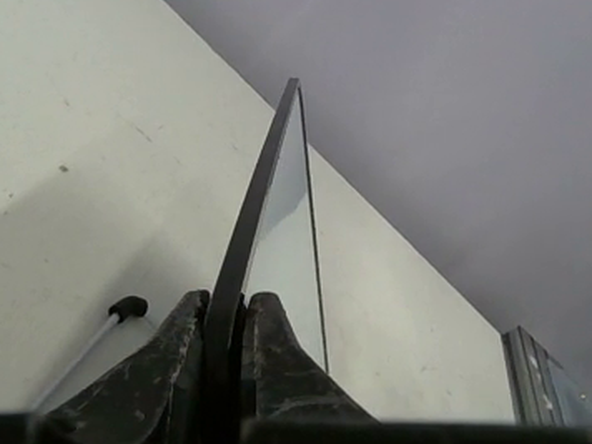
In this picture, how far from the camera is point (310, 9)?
77.2 centimeters
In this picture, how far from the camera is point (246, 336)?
11.2 centimeters
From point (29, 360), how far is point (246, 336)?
22.0 centimeters
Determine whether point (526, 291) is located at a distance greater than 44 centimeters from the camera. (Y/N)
Y
